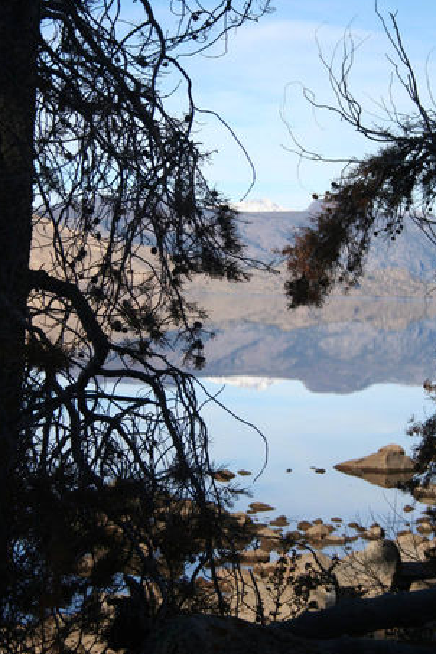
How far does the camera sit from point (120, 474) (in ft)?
16.2

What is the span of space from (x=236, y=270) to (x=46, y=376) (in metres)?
1.55

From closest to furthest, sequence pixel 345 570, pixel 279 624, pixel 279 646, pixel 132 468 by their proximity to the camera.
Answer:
pixel 279 646
pixel 279 624
pixel 132 468
pixel 345 570

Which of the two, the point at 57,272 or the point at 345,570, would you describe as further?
the point at 345,570

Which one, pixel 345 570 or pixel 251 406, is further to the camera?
pixel 251 406

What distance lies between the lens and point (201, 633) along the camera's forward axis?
3.04 meters

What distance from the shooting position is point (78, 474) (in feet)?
15.6

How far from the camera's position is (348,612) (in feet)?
12.3

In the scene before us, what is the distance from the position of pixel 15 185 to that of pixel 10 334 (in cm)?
111

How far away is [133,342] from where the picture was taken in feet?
18.1

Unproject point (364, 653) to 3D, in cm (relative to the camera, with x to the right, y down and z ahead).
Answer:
(55, 122, 338)

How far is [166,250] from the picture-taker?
18.0 feet

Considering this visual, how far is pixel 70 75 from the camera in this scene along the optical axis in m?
5.55

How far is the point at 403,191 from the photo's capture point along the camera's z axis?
786 cm

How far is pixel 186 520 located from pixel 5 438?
146cm

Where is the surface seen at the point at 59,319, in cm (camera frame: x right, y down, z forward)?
(-85, -4, 476)

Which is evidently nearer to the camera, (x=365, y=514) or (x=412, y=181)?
(x=412, y=181)

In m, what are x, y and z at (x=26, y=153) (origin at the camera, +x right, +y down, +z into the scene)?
(-1.18, -1.06, 5.43)

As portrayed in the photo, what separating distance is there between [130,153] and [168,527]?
2.16 meters

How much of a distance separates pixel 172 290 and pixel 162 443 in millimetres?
1012

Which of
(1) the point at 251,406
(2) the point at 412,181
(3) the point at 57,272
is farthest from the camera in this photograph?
(1) the point at 251,406

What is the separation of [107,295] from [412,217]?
3.09 metres

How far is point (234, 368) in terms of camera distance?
52336mm
